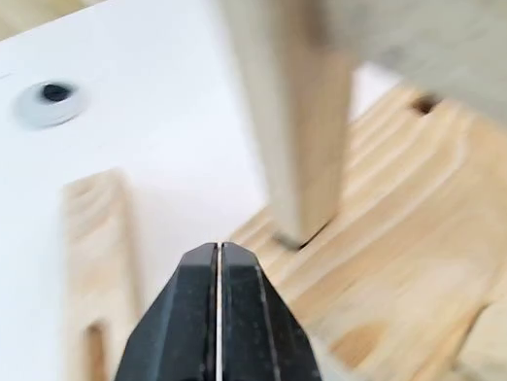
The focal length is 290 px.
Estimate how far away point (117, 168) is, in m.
0.209
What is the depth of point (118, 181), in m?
0.194
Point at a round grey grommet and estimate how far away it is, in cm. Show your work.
Location: (49, 103)
Endpoints: (15, 112), (82, 95)
Apparent span = √((82 − 15)² + (112 − 95)²) = 69 px
Actual span ≈ 5.6 cm
Depth = focal length × actual span ÷ apparent span = 290 × 5.6 ÷ 69 = 23.5 cm
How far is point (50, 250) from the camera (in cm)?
17.9
